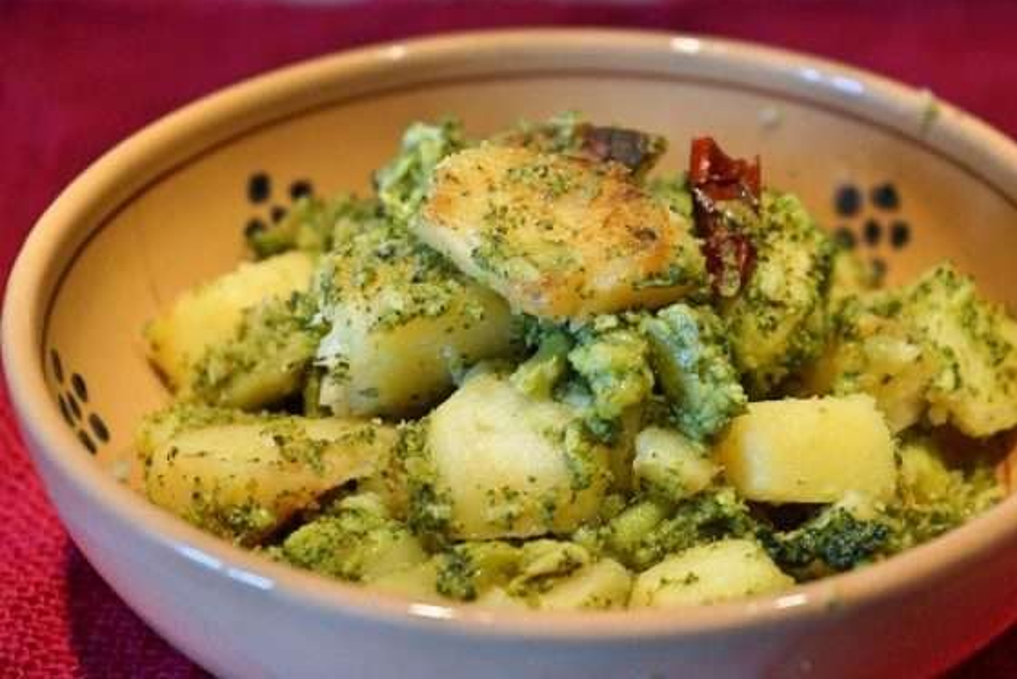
How far back from the lens is the browned potato slice at (559,232)? Measure in centimeters. Number only. 36.3
Camera-to-point at (994,182) range? Measure in centimeters. Number only. 42.3
How far is the dried red chili pepper at (714,222) from where the picture was taken? Measure in centimeters. Number only. 38.7
Say which is more distant from the camera: the point at (139,60) or the point at (745,426). point at (139,60)
How much distance separates the camera from the point at (595,263)? Measure in centimeters. Number only. 35.7
